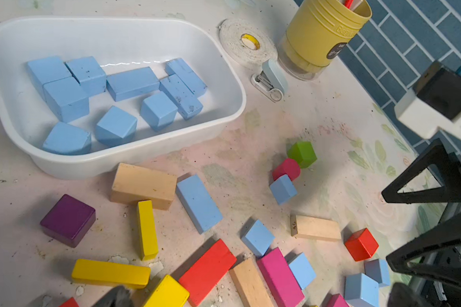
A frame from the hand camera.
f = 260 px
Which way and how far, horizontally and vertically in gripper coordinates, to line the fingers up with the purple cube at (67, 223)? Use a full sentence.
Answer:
In the tool frame, pointing the fingers straight at the purple cube at (67, 223) calls for a shift of 163 millimetres to the left and 74 millimetres down.
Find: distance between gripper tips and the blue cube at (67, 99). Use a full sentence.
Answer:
The straight-line distance between the gripper tips and the blue cube at (67, 99) is 281 millimetres.
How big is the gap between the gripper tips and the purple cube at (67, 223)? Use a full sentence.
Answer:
The purple cube at (67, 223) lies roughly 209 millimetres from the fingertips.
